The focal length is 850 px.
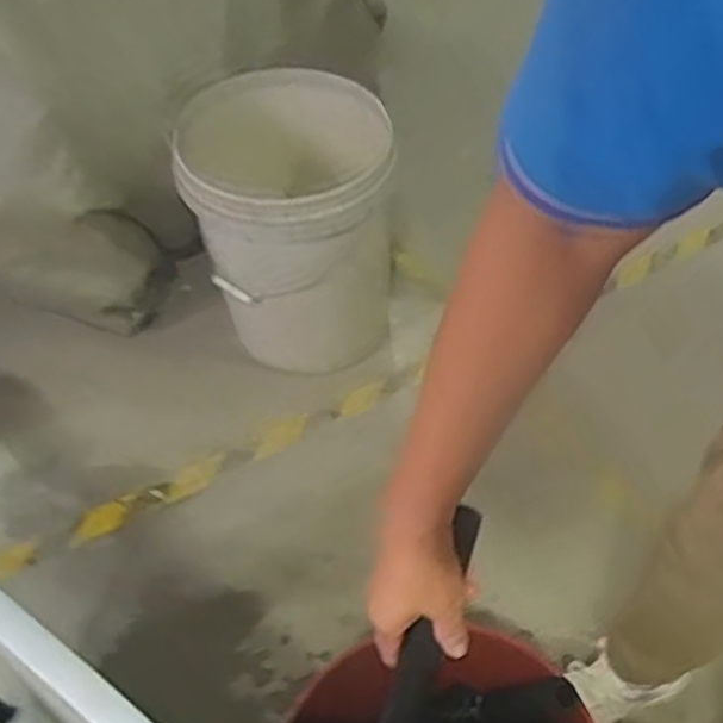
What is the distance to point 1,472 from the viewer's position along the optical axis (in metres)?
1.45

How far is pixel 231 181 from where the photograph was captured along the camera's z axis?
1423mm

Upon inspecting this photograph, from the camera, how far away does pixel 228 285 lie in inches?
56.70

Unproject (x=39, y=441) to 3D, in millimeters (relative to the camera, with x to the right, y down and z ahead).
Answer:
(-525, 142, 1489)

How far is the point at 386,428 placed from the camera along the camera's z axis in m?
1.45

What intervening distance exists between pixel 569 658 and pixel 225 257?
0.80m

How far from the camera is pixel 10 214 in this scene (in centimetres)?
138.3

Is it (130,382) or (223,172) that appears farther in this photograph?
(130,382)

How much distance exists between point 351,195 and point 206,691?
733 millimetres

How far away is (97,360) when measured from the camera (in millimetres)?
1568

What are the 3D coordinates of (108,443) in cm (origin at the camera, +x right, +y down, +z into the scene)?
(-41.0, 14.4, 146.9)

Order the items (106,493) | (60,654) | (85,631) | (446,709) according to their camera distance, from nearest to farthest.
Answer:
(60,654) → (446,709) → (85,631) → (106,493)

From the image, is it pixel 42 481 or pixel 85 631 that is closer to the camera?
pixel 85 631

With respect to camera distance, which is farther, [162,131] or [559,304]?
[162,131]

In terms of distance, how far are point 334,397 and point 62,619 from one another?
56.1cm

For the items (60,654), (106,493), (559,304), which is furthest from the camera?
(106,493)

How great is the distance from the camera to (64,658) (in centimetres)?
54.3

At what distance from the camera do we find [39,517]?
54.19 inches

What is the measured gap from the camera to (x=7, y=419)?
1551 mm

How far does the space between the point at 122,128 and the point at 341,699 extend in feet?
3.15

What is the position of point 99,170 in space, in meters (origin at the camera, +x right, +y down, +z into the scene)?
(-0.388, -0.276, 1.431)

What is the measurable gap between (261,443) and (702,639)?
840mm

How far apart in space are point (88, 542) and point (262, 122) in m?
0.70
